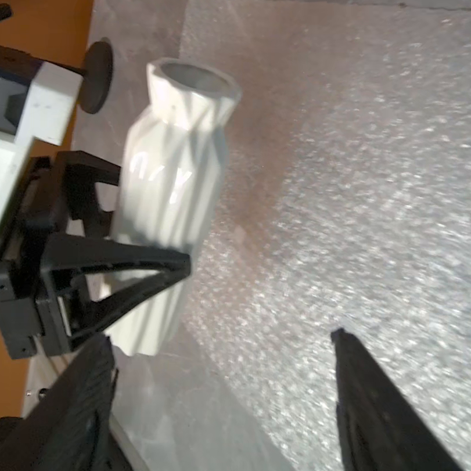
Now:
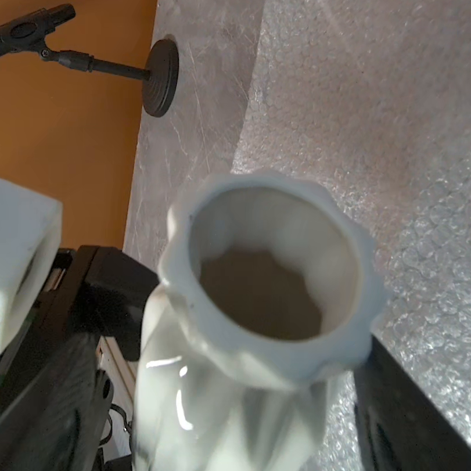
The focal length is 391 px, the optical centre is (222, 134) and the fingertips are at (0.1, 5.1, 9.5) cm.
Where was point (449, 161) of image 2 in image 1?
[314, 126]
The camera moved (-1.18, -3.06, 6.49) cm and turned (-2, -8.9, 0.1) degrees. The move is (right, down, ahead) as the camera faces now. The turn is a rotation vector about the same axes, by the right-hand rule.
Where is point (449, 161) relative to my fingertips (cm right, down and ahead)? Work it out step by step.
Match in image 1: (314, 126)
Lens distortion: small
With the camera's turn undone = (314, 126) rotated by (2, 8.9, -0.1) degrees = (381, 111)
Parallax in x = 381 - 449 = -68 px
Pixels from centre = 381 - 222 = 159 px
Depth = (focal length * move right - pixels from centre * move ahead) / parallax = (391 * (-1.18) - 159 * 6.49) / (-68) = (-461.38 - 1031.91) / (-68) = -1493.29 / (-68) = 22.0 cm
Right of the camera = (x - centre x) * depth / focal length = (449 - 222) * 22.0 / 391 = 12.8 cm
Down from the camera = (y - centre y) * depth / focal length = (161 - 134) * 22.0 / 391 = 1.5 cm
Offset = (right, down, depth) - fingertips = (12.8, 1.5, 22.0) - (0.1, 5.1, 9.5) = (12.7, -3.6, 12.5) cm
Is that point where the fingertips would close? no
